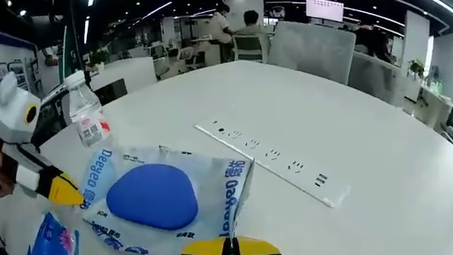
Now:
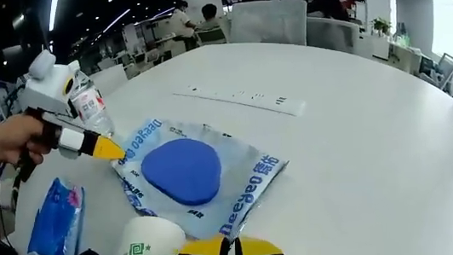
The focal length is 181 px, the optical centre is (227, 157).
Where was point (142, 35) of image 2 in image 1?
[180, 30]
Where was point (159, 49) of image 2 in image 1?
[194, 47]
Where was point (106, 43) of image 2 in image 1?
[142, 30]
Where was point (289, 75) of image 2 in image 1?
[329, 132]
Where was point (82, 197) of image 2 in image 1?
[74, 240]
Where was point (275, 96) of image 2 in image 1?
[311, 168]
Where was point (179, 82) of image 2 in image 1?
[204, 108]
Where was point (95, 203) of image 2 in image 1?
[88, 253]
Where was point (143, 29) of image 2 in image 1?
[181, 24]
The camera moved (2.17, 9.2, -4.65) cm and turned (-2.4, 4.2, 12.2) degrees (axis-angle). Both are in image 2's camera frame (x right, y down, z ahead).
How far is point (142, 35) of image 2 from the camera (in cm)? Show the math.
In image 1: (180, 30)
Lens distortion: too large to triangulate
Depth by eye ≈ 399.9 cm
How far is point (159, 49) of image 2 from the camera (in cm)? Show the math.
In image 1: (194, 47)
Lens distortion: too large to triangulate
Depth by eye ≈ 391.4 cm
